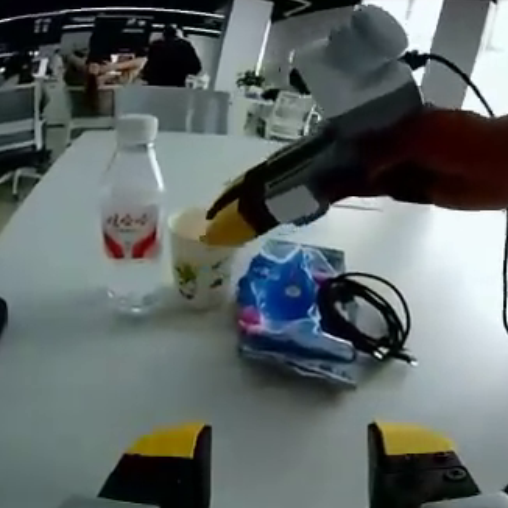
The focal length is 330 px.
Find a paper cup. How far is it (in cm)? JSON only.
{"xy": [203, 268], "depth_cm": 27.6}
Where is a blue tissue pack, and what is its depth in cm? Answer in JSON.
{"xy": [282, 332], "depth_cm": 26.4}
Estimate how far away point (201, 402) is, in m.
0.226
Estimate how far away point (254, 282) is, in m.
0.330
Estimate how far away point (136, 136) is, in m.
0.202
